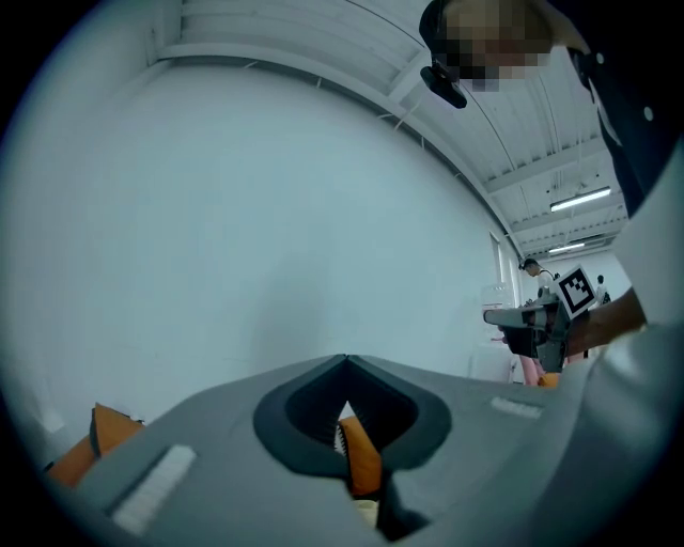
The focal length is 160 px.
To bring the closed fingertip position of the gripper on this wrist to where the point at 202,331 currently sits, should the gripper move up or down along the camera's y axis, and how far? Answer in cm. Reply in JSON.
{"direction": "down", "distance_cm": 11.8}

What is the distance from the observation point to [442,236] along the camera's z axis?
3.579 feet

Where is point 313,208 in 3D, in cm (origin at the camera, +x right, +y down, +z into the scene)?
(-12.6, -27.8, 63.4)

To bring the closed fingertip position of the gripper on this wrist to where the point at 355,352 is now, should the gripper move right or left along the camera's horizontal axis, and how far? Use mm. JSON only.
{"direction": "right", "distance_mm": 38}

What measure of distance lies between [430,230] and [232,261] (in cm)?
113.7

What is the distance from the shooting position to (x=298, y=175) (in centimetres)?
62.2

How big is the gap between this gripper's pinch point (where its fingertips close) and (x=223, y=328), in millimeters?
503

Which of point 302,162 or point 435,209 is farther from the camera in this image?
point 435,209

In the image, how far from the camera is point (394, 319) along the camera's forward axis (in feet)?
2.432

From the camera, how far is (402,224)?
881mm

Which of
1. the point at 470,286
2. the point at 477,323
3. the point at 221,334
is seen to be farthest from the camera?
the point at 470,286

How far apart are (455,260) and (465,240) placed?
0.378m

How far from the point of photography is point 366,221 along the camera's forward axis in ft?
2.476

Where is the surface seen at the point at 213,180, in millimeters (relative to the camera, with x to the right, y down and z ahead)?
(-487, -358, 450)

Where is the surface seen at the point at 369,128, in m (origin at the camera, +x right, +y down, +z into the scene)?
(0.185, -1.084, 0.935)

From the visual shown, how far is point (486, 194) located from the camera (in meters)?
1.676

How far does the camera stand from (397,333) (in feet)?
2.410

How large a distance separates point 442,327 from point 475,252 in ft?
3.421

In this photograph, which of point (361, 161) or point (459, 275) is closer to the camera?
point (361, 161)

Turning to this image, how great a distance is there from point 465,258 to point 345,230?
3.994ft

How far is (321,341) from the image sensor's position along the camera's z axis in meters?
0.563

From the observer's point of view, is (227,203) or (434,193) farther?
(434,193)

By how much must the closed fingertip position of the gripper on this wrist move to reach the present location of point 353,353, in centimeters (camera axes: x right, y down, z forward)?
(2.9, 25.7, 50.1)

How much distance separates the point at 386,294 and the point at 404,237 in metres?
0.360

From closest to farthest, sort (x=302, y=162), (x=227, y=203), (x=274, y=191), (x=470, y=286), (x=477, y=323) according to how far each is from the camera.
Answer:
(x=227, y=203) → (x=274, y=191) → (x=302, y=162) → (x=477, y=323) → (x=470, y=286)

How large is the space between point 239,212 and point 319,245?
0.317 m

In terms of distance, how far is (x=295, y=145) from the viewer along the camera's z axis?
2.086ft
